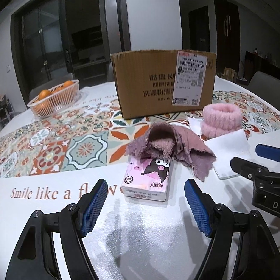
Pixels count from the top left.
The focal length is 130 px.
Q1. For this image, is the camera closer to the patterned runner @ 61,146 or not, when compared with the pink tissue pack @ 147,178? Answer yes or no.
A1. no

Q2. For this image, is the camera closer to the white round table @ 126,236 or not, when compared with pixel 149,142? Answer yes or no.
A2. yes

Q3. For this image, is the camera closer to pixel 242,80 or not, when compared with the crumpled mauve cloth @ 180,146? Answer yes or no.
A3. no

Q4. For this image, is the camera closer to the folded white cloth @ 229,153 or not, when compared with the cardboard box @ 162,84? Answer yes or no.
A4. yes

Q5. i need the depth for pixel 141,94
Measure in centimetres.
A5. Depth: 26.8 centimetres.

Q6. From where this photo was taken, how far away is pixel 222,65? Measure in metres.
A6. Its depth is about 1.986 metres.

